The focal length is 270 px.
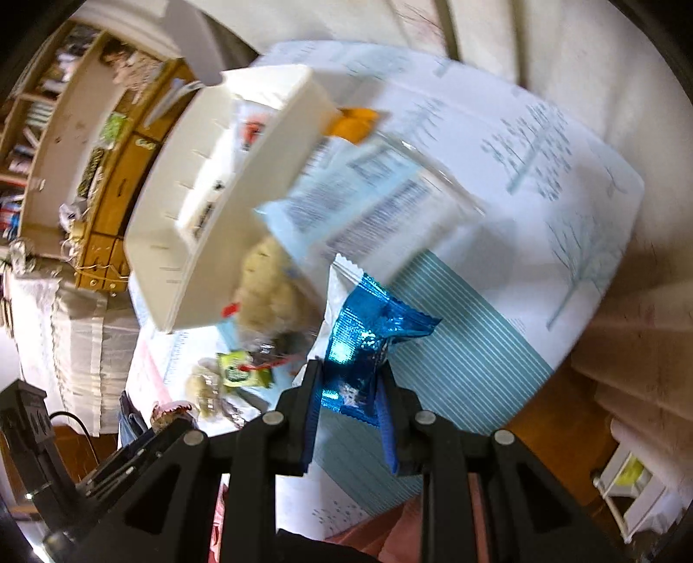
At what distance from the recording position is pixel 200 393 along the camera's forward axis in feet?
0.899

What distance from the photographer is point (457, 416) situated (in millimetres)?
194

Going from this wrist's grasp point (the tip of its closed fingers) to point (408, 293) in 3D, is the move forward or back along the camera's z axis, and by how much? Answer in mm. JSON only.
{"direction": "forward", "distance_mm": 91}

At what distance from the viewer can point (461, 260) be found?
0.664 feet

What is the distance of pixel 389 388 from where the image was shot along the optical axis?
0.318ft

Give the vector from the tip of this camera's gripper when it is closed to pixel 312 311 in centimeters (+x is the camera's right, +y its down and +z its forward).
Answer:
(-2.9, -2.7, 8.1)

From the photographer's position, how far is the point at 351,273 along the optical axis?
0.375 feet

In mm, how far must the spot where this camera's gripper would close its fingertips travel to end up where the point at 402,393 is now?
40

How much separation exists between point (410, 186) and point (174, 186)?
38.0 cm

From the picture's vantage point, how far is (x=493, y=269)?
0.191 meters

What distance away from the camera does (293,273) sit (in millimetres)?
210

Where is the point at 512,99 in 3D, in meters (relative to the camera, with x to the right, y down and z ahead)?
(0.174, -0.209, 0.178)

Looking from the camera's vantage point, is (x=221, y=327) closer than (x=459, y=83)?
No

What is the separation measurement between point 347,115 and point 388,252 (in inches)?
6.74

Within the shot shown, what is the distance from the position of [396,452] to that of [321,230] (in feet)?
0.538

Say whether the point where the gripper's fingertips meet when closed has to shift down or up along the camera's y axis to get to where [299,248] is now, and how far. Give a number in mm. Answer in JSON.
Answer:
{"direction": "up", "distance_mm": 74}

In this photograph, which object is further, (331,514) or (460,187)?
(331,514)

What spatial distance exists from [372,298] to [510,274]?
0.474 ft

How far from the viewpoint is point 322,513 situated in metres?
0.238

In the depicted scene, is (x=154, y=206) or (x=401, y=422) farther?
(x=154, y=206)

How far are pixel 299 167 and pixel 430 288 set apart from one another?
0.580ft

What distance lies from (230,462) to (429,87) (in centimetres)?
34.9

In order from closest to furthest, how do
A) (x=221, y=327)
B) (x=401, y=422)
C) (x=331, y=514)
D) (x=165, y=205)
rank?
(x=401, y=422), (x=331, y=514), (x=221, y=327), (x=165, y=205)

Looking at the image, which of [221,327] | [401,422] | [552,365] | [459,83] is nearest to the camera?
[401,422]

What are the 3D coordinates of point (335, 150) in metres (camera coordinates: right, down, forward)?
(-0.012, -0.144, 0.231)

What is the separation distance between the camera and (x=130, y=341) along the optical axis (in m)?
1.205

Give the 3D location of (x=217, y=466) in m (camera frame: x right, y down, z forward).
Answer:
(-0.041, 0.054, 0.065)
